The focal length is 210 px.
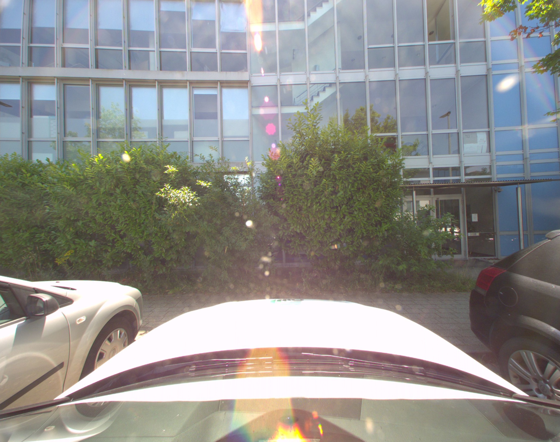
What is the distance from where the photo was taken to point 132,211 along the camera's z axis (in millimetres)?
4135

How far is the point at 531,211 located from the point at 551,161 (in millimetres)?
2050

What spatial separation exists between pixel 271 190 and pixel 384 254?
9.50 feet

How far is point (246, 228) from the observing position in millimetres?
4146

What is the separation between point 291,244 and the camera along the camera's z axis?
4606mm

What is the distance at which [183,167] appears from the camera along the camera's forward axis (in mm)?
4856

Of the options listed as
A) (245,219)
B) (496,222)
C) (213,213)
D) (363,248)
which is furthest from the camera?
(496,222)

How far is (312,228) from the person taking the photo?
4.39 meters

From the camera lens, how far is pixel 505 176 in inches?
327

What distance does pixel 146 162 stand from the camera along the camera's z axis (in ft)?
14.6

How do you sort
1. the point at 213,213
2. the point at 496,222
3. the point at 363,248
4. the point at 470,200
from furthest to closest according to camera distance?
the point at 470,200
the point at 496,222
the point at 363,248
the point at 213,213

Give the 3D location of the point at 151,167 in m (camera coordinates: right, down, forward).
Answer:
(-2.74, -1.07, 4.34)

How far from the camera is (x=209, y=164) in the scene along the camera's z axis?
4.71m

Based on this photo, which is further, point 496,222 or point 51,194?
point 496,222

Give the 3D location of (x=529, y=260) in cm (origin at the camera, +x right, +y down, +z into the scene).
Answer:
(196, 32, 167)

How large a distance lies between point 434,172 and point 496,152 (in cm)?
210

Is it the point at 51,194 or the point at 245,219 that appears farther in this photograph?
the point at 51,194

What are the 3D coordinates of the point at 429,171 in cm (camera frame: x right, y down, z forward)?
(584, -191, 843)

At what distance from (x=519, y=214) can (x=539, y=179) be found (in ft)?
10.8

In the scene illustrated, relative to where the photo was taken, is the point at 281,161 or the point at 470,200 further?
the point at 470,200

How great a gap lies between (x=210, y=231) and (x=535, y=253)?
4.19m

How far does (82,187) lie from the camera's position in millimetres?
4135

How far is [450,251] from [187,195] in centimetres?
560
